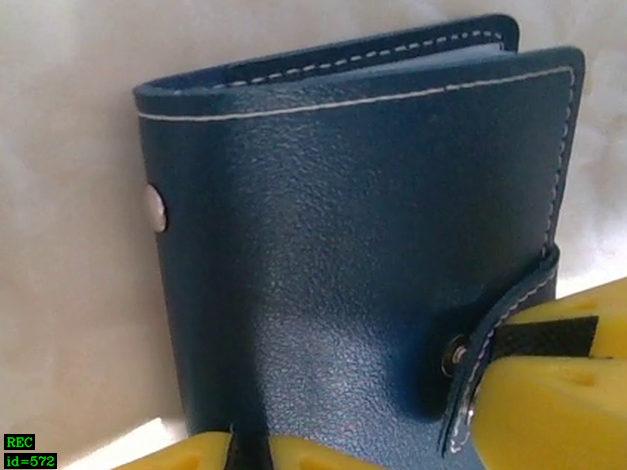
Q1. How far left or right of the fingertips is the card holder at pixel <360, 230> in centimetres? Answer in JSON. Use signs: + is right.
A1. {"right_cm": 1.6}

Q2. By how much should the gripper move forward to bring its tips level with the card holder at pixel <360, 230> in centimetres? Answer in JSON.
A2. {"value_cm": 0.9}

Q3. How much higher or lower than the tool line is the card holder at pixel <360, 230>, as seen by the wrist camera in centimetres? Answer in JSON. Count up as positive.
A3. {"up_cm": 3.7}

